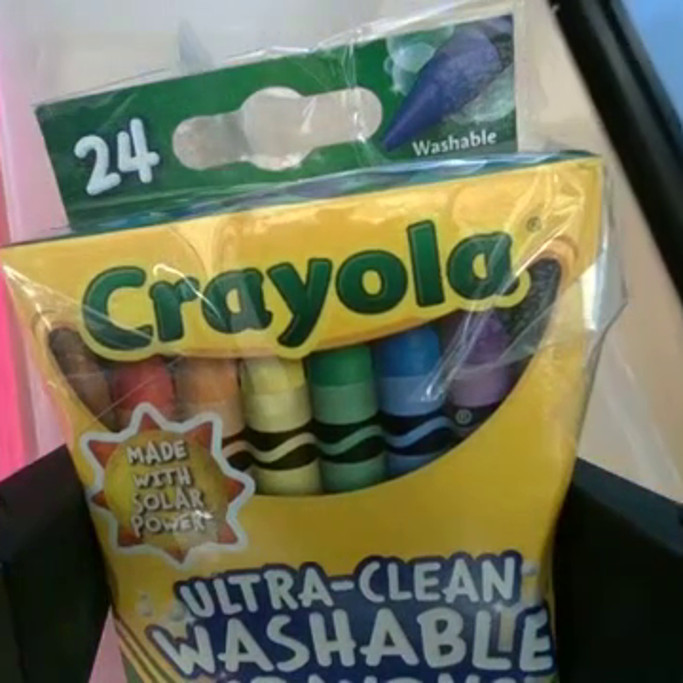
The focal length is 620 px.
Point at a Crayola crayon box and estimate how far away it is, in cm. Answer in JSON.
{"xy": [317, 344], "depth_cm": 7.0}
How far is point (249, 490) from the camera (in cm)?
7.4
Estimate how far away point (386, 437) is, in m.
0.072
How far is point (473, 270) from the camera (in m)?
0.068
